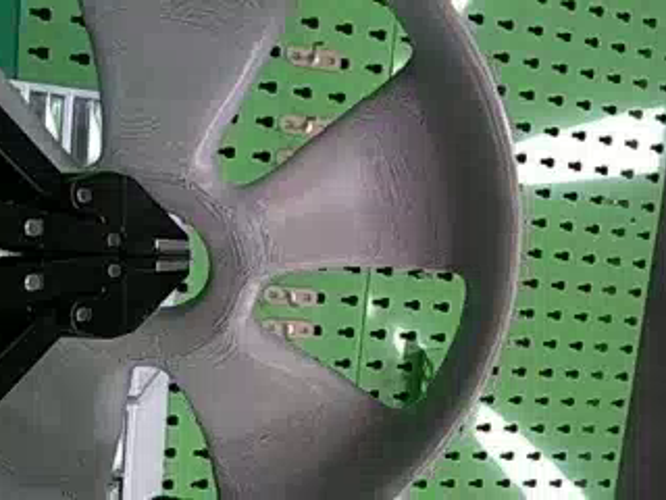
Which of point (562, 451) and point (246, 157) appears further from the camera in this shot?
point (562, 451)

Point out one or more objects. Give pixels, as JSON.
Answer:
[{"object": "wheel", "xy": [354, 209]}]

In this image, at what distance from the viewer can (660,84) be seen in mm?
707

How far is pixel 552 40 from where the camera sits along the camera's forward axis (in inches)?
26.95

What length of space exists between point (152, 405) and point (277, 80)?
475 millimetres

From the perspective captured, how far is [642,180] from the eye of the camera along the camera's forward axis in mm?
719

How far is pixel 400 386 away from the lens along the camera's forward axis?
2.326 ft

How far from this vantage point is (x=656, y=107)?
27.96 inches

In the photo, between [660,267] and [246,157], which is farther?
[660,267]

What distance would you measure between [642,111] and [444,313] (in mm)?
474

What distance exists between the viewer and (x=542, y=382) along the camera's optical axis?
0.732 meters

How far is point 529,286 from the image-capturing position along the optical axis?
0.720 metres

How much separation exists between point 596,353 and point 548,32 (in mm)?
537

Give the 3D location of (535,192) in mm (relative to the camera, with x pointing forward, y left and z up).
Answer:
(704, -330, 93)

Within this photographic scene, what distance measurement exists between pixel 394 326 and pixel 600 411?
0.410 m

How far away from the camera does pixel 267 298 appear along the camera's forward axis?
679 mm

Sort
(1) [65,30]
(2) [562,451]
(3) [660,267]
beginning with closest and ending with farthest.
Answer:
(1) [65,30] < (2) [562,451] < (3) [660,267]

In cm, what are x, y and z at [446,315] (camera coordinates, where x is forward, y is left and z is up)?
(70.7, -18.2, -10.5)
